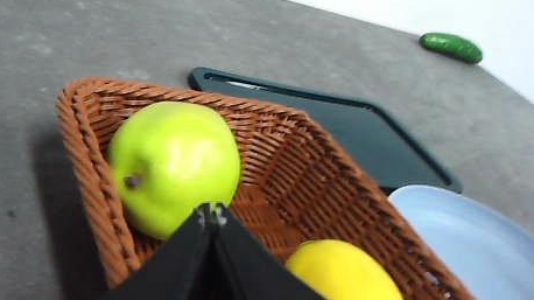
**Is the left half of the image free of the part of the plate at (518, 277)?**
yes

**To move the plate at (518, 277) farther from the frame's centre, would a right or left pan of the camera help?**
left

